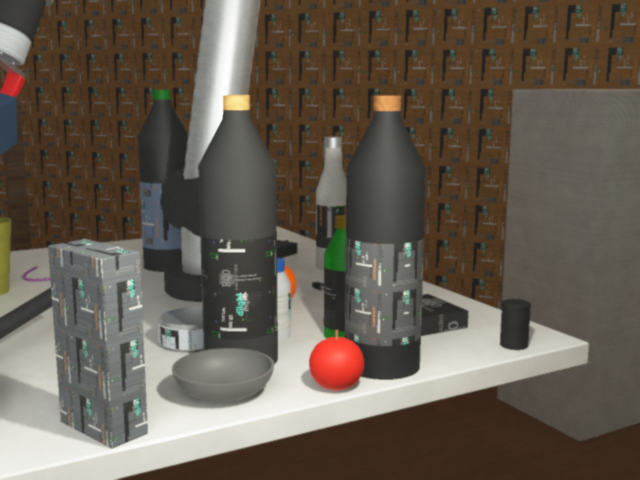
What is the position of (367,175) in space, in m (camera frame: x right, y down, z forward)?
(0.051, -0.069, 0.813)

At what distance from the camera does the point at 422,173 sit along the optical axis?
2.716ft

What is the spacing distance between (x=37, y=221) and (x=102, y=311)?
3727 millimetres

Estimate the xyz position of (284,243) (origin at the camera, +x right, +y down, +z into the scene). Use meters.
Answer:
(-0.068, 0.007, 1.465)

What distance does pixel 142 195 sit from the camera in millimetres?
1324

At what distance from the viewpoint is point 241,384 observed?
76.3 centimetres

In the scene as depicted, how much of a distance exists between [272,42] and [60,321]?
293.4 centimetres

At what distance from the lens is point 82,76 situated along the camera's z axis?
386.7cm

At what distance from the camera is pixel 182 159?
131.3 cm

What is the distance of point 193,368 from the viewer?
0.839m

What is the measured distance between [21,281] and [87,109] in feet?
9.223

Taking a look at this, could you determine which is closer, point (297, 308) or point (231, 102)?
point (231, 102)

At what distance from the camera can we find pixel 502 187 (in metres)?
3.253

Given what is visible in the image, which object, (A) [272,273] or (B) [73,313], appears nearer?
(B) [73,313]

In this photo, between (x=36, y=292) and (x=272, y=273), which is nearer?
(x=272, y=273)

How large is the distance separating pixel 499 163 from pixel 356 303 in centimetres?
252.4

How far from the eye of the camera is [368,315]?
843mm

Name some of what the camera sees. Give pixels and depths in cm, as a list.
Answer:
- bottle (154, 171): 129.9 cm
- box (99, 340): 67.7 cm
